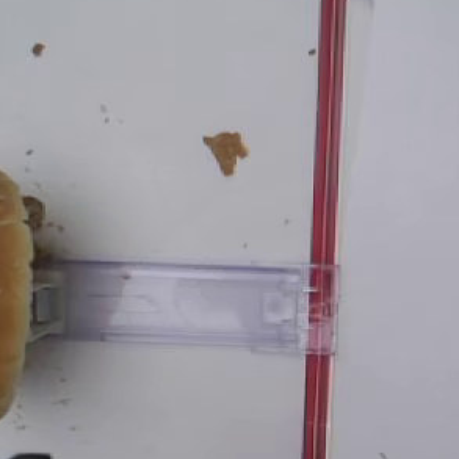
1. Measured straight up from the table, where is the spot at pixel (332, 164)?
0mm
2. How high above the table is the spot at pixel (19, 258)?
78mm
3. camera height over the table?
320mm
